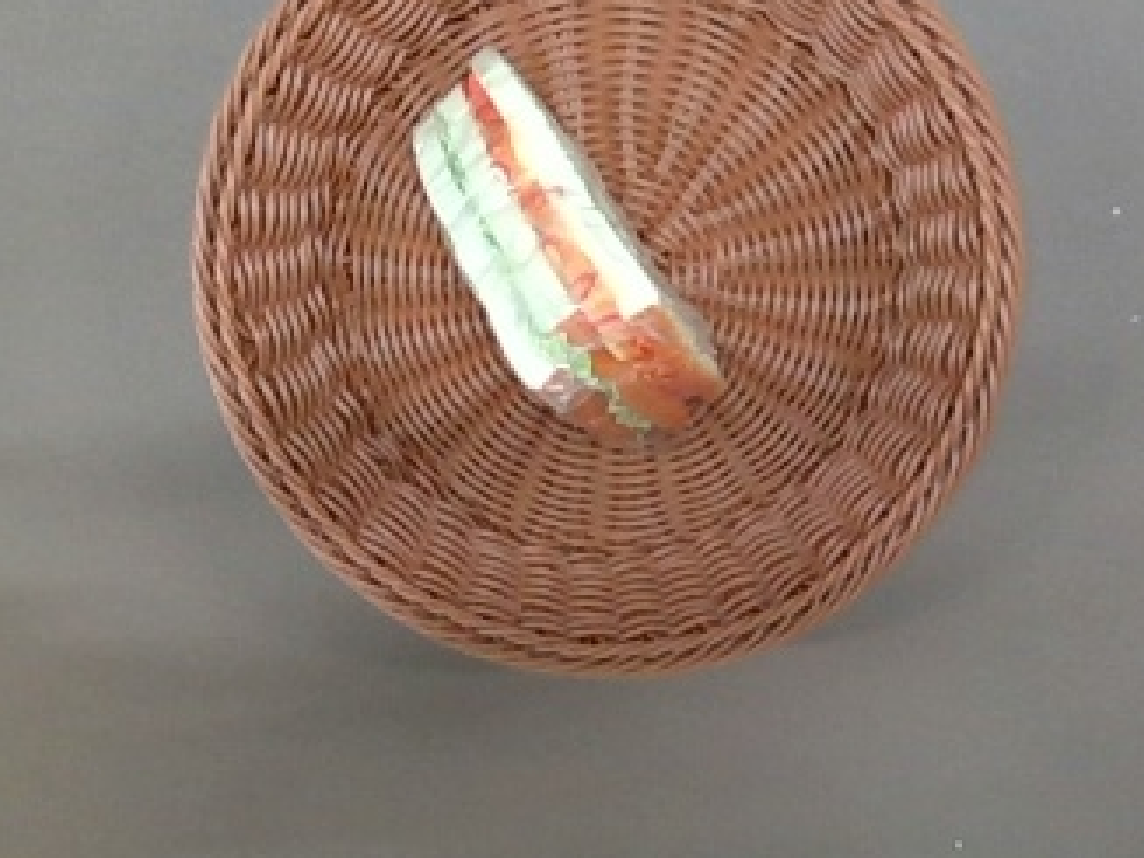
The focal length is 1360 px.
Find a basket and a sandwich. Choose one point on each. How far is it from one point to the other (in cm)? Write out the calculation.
Basket: pixel (809, 457), depth ≈ 53.1 cm
Sandwich: pixel (561, 246), depth ≈ 42.1 cm
Offset across the image ≈ 11.1 cm
Depth offset = 53.1 - 42.1 = 11.0 cm
Total distance = √(offset across the image² + depth offset²) = √(11.1² + 11.0²) = 15.6 cm
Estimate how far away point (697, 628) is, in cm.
51.5
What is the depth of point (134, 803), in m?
0.599
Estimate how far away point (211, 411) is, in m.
0.550
